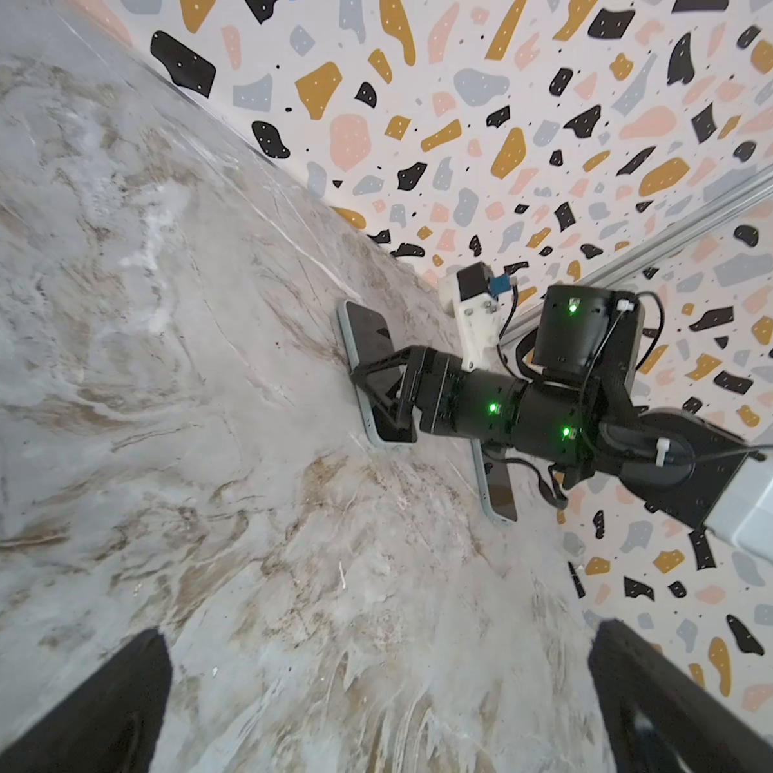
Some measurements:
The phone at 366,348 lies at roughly 44.3 centimetres from the camera.
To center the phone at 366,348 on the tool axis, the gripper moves 0.7 centimetres to the left and 6.1 centimetres down.
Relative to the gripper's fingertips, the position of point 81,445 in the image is higher.
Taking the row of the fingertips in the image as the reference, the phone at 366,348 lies above it.
